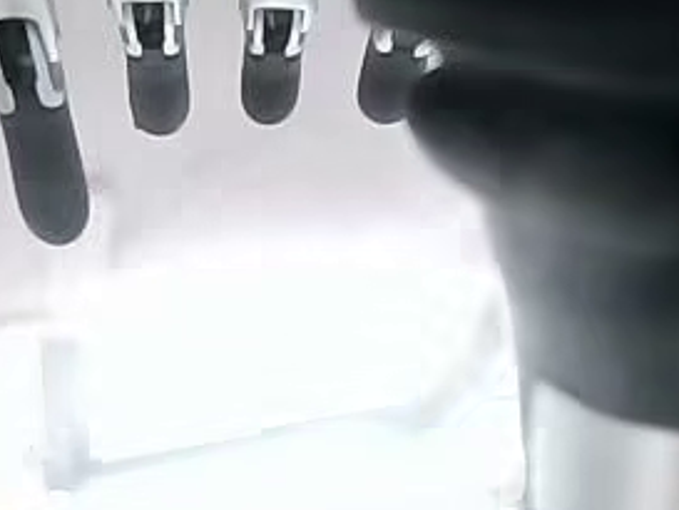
**the depth at the spot at pixel (13, 98)? Answer in cm.**
Roughly 13.9 cm.

**Next: depth of the spot at pixel (257, 53) minus depth of the spot at pixel (573, 245). Answer in cm.**
Roughly 11.0 cm.

**Could you check if the spot at pixel (473, 103) is closer to the camera than 11 cm? (yes/no)**
Yes.

**How far away from the viewer does the spot at pixel (632, 1) sit? Answer in cm.**
Roughly 5.2 cm.

**Tell me how far into the scene the spot at pixel (615, 411) sits, measured from the camera. Answer in cm.**
Roughly 6.9 cm.

**How far from the camera would you say the spot at pixel (486, 118) is? Answer in cm.**
Roughly 6.4 cm.

